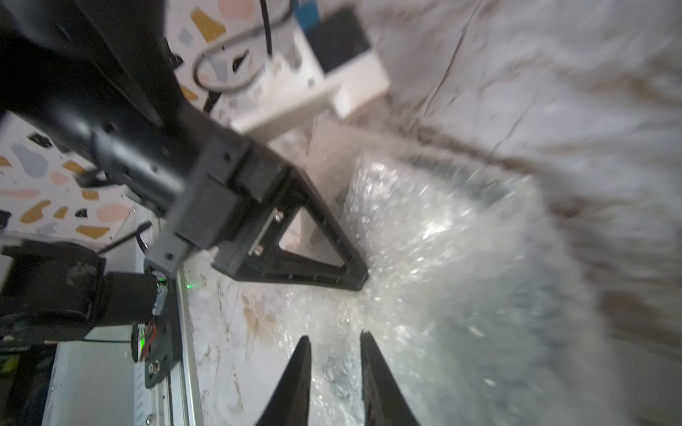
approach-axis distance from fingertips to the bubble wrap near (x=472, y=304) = 1.3 in
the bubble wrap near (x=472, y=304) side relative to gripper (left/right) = Right
